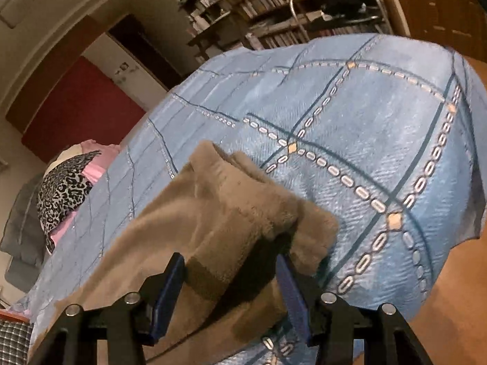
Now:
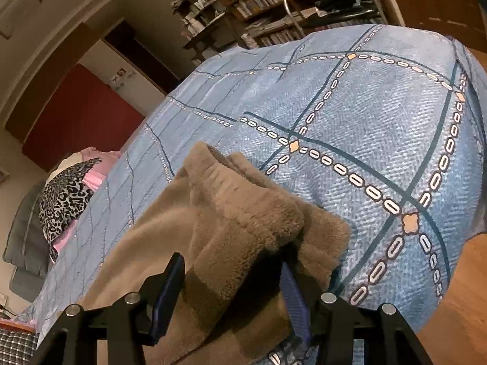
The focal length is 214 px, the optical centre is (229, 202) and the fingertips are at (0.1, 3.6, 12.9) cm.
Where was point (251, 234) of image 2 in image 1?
[251, 222]
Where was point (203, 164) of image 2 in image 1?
[208, 160]
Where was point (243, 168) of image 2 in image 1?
[245, 166]
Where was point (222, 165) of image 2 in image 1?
[226, 162]
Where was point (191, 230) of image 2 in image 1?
[194, 221]
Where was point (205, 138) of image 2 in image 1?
[208, 136]
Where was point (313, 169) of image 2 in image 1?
[309, 169]
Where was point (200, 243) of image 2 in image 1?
[203, 232]
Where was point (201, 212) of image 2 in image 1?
[205, 204]
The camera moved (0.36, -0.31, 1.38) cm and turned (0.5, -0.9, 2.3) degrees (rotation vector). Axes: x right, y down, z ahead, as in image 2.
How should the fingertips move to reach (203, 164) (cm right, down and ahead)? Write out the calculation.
In image 1: (208, 160)
Lens distortion: small
Corrected for the turn = (208, 160) rotated by (-0.5, 0.9, -2.3) degrees = (210, 163)
Disparity in x = 210 - 203 = 7 px, too small to triangulate
Estimated depth ≈ 15.7 cm
Right of the camera = (x - centre x) × depth / focal length = (203 - 229) × 15.7 / 214 = -1.9 cm
Down from the camera = (y - centre y) × depth / focal length = (164 - 202) × 15.7 / 214 = -2.8 cm
From the fingertips = (right, down, depth) - fingertips = (-1.9, -2.8, 15.7) - (0.1, 3.6, 12.9) = (-2.0, -6.4, 2.8) cm
If I closed now, would that point be between the fingertips? no
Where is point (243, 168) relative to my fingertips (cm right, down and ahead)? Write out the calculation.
In image 1: (245, 166)
Lens distortion: small
Corrected for the turn = (245, 166) rotated by (-0.5, 0.9, -2.3) degrees = (247, 167)
Disparity in x = 247 - 243 = 4 px, too small to triangulate
Estimated depth ≈ 15.8 cm
Right of the camera = (x - centre x) × depth / focal length = (243 - 229) × 15.8 / 214 = 1.0 cm
Down from the camera = (y - centre y) × depth / focal length = (168 - 202) × 15.8 / 214 = -2.5 cm
From the fingertips = (right, down, depth) - fingertips = (1.0, -2.5, 15.8) - (0.1, 3.6, 12.9) = (0.9, -6.1, 2.9) cm
If I closed now, would that point be between the fingertips? no
